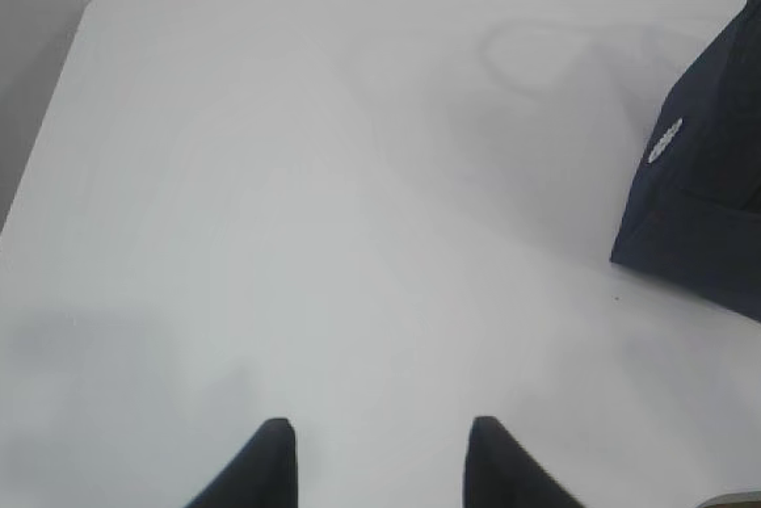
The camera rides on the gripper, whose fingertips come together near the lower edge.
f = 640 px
Is the bag at (706, 217) on the left or right of the gripper as seen in the photo? Answer: Right.
Tell me how far into the scene the bag at (706, 217) sits, measured from the camera. Answer: 0.387 meters.
